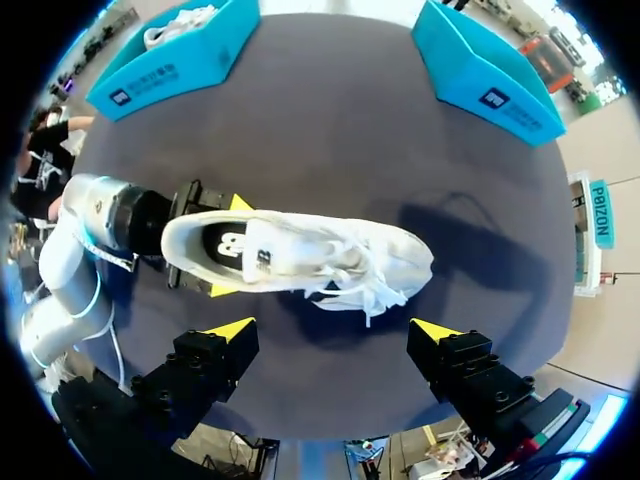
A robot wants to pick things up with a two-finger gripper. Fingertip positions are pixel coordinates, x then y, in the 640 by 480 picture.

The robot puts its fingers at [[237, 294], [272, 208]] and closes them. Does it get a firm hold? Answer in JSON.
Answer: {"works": true}

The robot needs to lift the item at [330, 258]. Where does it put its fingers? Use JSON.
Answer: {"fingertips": [[301, 299], [330, 211]]}

